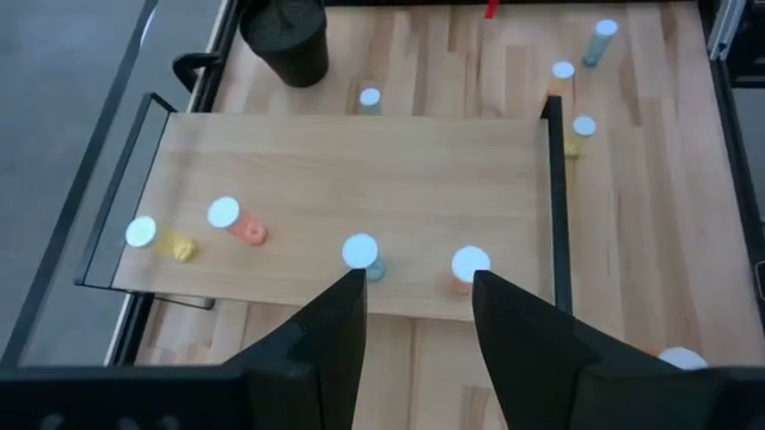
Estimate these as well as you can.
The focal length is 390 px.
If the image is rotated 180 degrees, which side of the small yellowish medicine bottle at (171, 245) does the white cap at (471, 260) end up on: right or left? Left.
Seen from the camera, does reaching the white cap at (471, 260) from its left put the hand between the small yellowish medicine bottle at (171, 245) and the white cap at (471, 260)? Yes.
